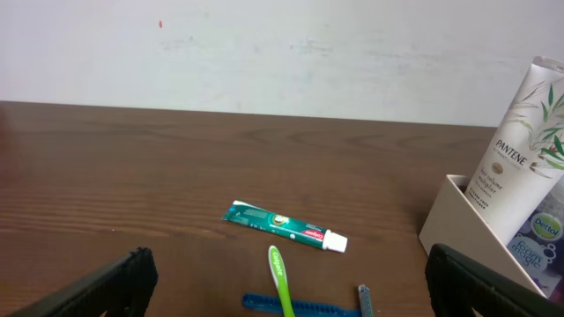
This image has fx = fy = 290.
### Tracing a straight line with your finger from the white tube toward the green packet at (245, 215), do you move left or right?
Left.

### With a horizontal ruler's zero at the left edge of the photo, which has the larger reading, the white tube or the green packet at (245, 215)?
The white tube.

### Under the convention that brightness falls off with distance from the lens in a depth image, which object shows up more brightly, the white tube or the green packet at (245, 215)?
The white tube.

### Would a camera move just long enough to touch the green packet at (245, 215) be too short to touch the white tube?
No.

